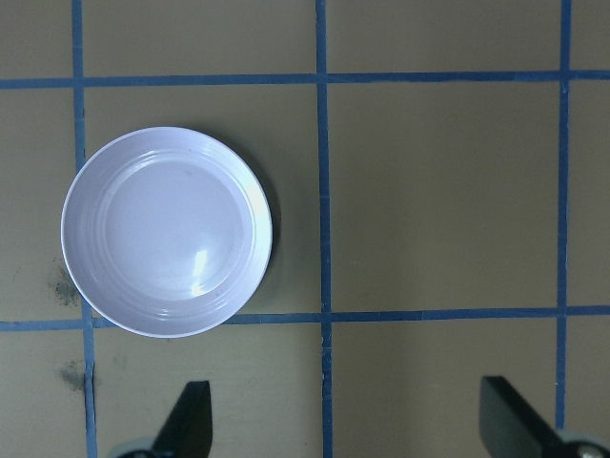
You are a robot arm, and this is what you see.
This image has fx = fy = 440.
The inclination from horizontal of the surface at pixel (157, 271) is 1 deg.
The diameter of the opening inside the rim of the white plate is 179 millimetres.
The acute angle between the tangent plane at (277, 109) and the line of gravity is 90 deg.
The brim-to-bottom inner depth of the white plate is 24 millimetres.
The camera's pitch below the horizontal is 87 deg.
